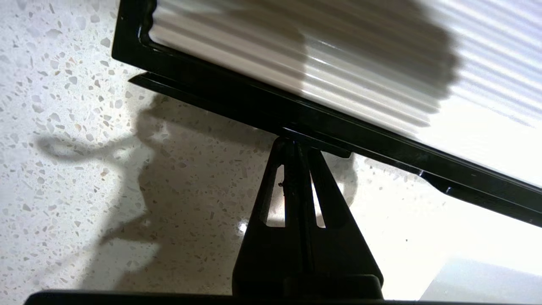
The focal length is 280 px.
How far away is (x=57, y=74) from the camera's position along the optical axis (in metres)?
0.149

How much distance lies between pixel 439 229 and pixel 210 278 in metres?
0.169

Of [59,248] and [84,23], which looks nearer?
[84,23]

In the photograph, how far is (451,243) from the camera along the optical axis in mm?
199

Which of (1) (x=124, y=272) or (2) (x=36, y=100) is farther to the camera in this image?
(1) (x=124, y=272)

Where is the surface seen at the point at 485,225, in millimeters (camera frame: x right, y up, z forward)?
(152, -50, 195)

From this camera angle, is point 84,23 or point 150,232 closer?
point 84,23

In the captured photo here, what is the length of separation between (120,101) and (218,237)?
0.348 feet

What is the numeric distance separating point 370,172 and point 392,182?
1.8 centimetres

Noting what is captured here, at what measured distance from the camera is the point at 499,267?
211mm

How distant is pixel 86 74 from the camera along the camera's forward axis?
149 millimetres

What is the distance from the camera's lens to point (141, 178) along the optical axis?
172 mm

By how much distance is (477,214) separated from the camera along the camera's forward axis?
0.624ft

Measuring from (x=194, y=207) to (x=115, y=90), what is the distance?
0.084m

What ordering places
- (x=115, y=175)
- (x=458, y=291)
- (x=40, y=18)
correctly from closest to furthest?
1. (x=40, y=18)
2. (x=115, y=175)
3. (x=458, y=291)

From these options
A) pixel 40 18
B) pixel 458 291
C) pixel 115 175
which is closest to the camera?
pixel 40 18

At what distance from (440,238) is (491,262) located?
0.052 m

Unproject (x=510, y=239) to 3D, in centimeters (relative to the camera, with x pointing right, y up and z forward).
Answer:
(17.4, -6.1, 20.0)

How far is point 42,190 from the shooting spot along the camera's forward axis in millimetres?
172

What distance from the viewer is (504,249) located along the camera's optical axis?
0.669 feet

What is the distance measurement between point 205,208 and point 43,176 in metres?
0.101

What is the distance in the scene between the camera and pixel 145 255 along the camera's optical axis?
0.193m

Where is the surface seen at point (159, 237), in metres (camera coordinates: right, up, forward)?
(-0.077, -0.056, 0.188)
